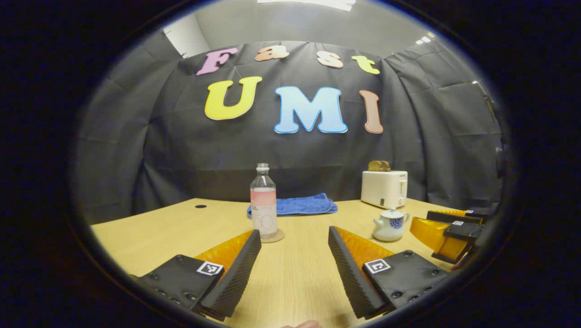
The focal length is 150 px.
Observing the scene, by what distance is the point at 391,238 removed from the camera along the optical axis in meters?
0.236

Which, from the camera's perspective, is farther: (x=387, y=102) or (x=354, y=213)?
(x=387, y=102)

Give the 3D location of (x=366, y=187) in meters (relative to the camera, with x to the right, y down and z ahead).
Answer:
(0.377, 0.134, 0.643)

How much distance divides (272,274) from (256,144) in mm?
643

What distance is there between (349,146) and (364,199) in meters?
0.323

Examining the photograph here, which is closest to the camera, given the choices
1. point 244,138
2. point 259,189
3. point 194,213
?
point 259,189

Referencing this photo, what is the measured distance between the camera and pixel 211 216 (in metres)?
0.477

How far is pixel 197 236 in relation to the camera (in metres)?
0.294

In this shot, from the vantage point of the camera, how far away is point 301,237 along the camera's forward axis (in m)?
0.347

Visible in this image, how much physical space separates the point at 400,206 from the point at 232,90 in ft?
3.701

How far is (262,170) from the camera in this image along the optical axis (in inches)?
14.18

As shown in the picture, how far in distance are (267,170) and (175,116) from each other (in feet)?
2.945

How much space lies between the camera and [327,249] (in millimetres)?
271

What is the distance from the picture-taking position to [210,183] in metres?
0.720

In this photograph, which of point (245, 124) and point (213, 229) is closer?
point (213, 229)

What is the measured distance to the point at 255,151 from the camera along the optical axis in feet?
2.358

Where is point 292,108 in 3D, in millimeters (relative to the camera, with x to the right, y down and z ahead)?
(13, -333, 719)

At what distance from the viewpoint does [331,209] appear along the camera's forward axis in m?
0.554

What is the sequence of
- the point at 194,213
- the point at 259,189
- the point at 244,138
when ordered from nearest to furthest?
the point at 259,189 → the point at 194,213 → the point at 244,138

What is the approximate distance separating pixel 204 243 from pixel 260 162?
1.673ft

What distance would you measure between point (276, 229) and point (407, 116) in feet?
3.855

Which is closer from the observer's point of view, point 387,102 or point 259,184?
point 259,184

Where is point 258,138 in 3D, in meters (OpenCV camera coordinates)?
(-0.165, -0.147, 0.721)
